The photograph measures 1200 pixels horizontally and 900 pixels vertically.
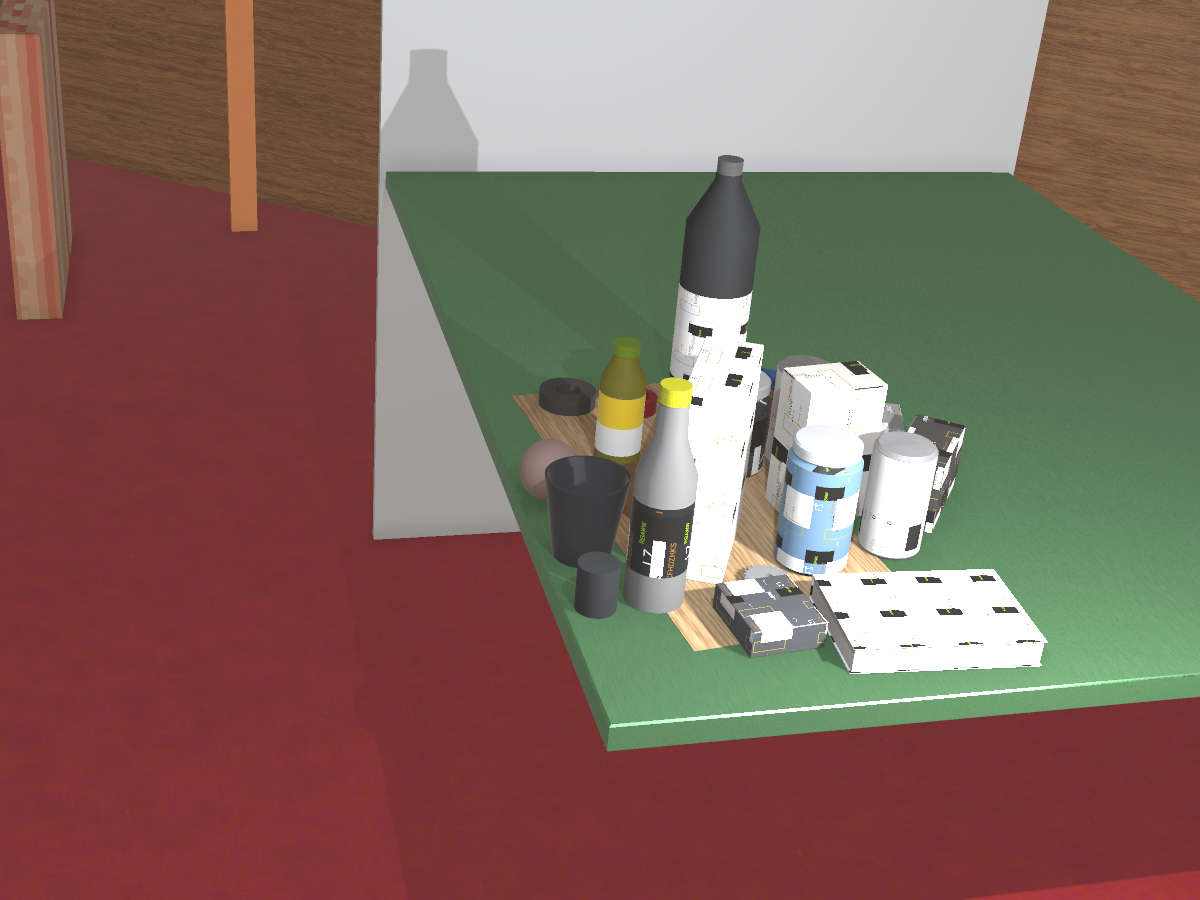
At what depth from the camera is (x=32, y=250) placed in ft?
12.224

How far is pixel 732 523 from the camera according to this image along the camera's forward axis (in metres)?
1.616

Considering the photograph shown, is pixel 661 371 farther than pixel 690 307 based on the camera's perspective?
Yes

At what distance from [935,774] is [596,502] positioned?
3.917 feet

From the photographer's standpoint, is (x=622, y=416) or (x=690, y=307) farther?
(x=690, y=307)

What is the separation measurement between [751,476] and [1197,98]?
7.312 ft

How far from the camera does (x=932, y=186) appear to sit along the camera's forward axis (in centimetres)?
287.5

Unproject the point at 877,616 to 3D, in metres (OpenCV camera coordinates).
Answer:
(0.264, 0.159, 1.522)

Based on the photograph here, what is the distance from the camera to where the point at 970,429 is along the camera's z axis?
197.7cm

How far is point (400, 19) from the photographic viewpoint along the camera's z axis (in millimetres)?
2593

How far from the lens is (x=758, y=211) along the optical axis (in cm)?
267.1

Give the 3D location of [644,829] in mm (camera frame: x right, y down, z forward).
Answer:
(66, 560, 2357)

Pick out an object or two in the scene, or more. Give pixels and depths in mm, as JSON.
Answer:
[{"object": "box", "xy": [769, 615], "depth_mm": 1508}, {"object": "can", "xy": [897, 495], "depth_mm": 1636}]

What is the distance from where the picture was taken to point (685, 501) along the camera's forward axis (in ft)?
4.916

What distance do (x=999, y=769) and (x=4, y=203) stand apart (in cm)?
325.5

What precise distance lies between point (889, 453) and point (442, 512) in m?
1.537

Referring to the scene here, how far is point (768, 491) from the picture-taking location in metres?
1.764

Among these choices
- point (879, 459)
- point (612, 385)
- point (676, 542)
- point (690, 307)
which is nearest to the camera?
point (676, 542)
